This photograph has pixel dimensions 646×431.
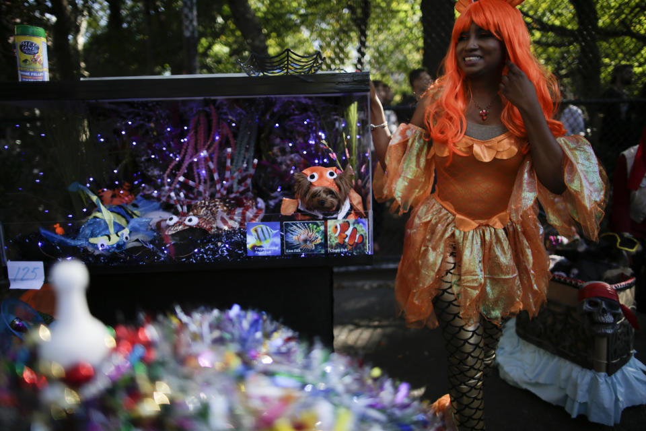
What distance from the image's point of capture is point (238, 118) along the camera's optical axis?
7.82 ft

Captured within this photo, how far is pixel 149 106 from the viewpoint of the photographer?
92.0 inches

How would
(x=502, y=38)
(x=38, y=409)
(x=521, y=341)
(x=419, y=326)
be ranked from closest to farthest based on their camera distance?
(x=38, y=409) < (x=502, y=38) < (x=419, y=326) < (x=521, y=341)

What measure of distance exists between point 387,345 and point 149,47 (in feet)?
15.2

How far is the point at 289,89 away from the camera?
1923 mm

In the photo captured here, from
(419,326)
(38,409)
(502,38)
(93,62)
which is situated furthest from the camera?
(93,62)

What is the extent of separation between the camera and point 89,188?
7.35 ft

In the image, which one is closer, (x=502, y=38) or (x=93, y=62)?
(x=502, y=38)

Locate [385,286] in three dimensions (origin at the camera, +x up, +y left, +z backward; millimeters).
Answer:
(-775, -680, -4699)

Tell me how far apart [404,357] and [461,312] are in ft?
4.93

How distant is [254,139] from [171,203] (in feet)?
1.86

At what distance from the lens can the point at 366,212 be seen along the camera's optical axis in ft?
6.73

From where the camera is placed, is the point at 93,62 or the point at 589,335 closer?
the point at 589,335

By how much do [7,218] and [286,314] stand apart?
1.44 metres

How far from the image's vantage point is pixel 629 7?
4656 mm

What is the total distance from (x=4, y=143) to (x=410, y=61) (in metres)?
4.38

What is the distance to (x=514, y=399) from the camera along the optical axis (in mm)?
2553

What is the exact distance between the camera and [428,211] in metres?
1.90

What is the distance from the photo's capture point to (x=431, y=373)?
2.88 m

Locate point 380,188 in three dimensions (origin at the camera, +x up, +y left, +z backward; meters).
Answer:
(0.13, -0.27, -2.03)

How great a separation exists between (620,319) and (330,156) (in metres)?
1.81

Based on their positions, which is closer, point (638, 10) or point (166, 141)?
point (166, 141)

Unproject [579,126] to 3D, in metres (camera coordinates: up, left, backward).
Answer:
(0.91, -2.64, -4.44)
